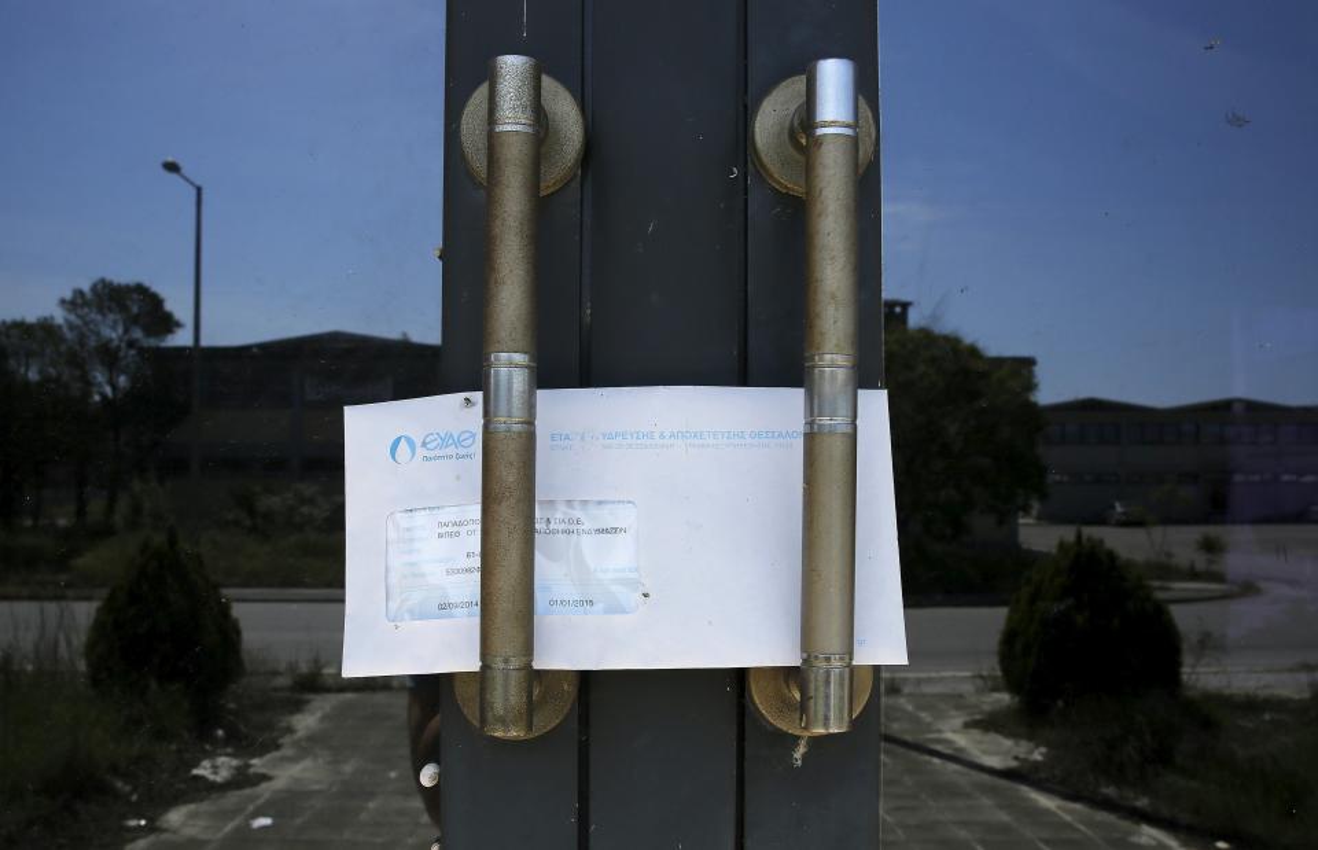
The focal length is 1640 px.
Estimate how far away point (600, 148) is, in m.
0.688
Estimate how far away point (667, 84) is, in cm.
69.2
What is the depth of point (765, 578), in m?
0.669
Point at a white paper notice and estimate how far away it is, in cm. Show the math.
Location: (607, 532)
Edges: (348, 536), (895, 527)
Size in the image = √((895 - 348)² + (536 - 527)²) = 547 px
Physical size ≈ 22.5 cm
Distance = focal length · physical size / size in the image = 1640 · 22.5 / 547 = 67.5 cm
